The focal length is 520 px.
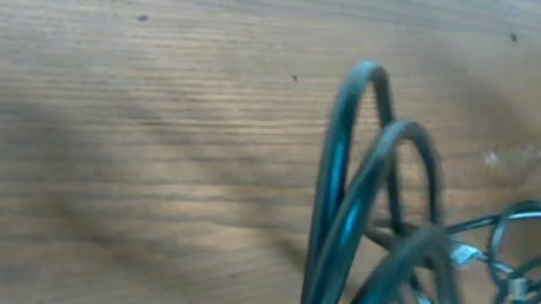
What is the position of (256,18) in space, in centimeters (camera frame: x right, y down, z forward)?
(-1.0, -10.7, 42.1)

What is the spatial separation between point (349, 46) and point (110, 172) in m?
0.24

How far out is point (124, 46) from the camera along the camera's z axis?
35.8 centimetres

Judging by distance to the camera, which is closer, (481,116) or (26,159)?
(26,159)

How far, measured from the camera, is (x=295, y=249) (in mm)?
333

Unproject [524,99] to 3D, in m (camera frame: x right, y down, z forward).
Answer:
(0.263, -0.054, 0.525)

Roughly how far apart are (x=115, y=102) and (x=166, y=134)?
0.123 ft

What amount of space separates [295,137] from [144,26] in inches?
5.23

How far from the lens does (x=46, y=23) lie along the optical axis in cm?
34.3

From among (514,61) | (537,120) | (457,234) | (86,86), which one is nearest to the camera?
(86,86)

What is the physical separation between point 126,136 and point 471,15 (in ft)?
1.35

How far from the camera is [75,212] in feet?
0.95

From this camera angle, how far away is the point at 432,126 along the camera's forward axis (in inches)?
17.49

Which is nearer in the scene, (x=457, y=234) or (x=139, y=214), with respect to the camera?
(x=139, y=214)

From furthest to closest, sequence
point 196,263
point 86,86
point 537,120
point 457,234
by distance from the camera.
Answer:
point 537,120
point 457,234
point 86,86
point 196,263

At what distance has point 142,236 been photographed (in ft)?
0.98

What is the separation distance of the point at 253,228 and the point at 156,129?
8.9 centimetres

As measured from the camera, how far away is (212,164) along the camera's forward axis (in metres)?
0.34

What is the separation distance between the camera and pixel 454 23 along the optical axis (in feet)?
1.77

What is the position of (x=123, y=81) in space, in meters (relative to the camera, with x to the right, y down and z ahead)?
(-0.096, -0.045, 0.344)

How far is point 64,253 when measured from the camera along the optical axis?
10.94 inches

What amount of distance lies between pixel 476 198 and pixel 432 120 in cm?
7.7

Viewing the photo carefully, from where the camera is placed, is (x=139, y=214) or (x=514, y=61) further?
(x=514, y=61)
